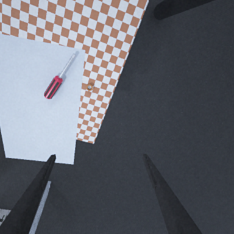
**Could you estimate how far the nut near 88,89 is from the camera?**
41.3 centimetres.

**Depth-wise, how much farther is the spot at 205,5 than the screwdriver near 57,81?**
57.7 centimetres.

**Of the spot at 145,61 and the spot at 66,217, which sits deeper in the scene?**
The spot at 66,217.

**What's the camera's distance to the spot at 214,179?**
181.3 centimetres.

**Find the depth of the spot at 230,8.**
98.3 centimetres.

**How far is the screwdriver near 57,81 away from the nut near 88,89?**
8.7 centimetres.

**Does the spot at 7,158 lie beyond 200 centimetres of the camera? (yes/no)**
No.

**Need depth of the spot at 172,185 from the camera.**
178.9 centimetres.

